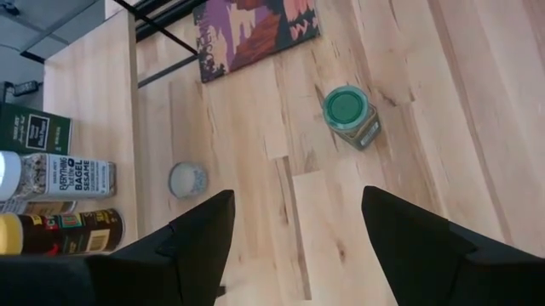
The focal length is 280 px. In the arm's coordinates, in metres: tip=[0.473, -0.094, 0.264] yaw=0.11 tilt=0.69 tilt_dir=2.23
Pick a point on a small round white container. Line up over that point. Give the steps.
Small round white container: pixel (186, 179)
Going straight down, the gripper lands at: (367, 214)
Offset right in the image ≈ -0.262 m
Offset up in the image ≈ 0.055 m
Image right, in the arm's axes = (cos(yaw), sin(yaw)) = (cos(0.11), sin(0.11)) = (0.994, 0.110)
Image up, in the arm's axes = (-sin(yaw), cos(yaw)) = (-0.110, 0.994)
Move = offset right × image right + offset up × image up = -0.262 × (0.994, 0.110) + 0.055 × (-0.110, 0.994) = (-0.266, 0.026) m
Target = tip + move = (0.473, -0.094) + (-0.266, 0.026) = (0.207, -0.068) m
Distance to move = √((-0.266)² + 0.026²) = 0.267 m
Lined up to begin with (within 0.02 m)? 0.267 ≥ 0.02, so no
